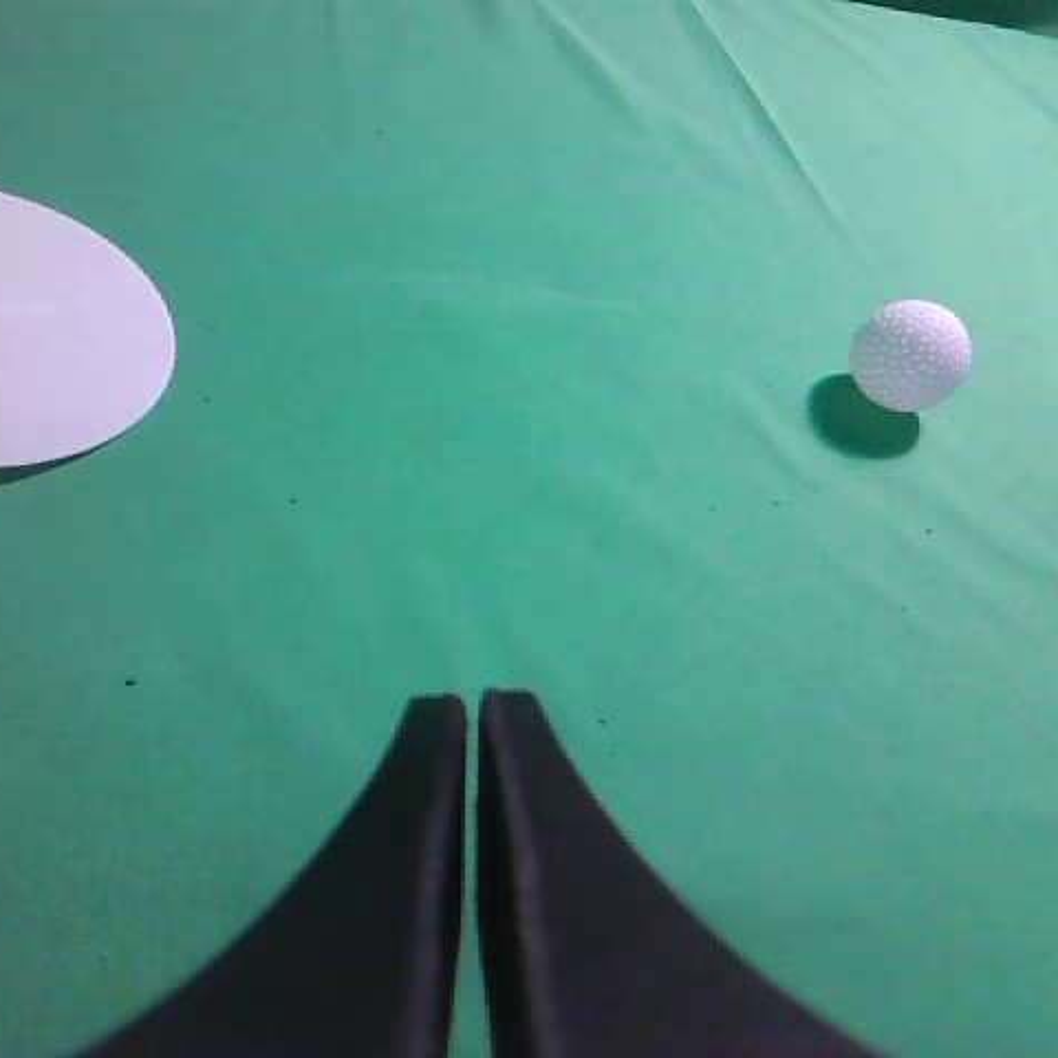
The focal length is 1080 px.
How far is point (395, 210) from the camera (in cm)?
41.6
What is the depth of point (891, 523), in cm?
35.7
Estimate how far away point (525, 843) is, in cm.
8.6
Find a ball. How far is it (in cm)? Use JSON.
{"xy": [913, 347], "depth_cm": 37.3}
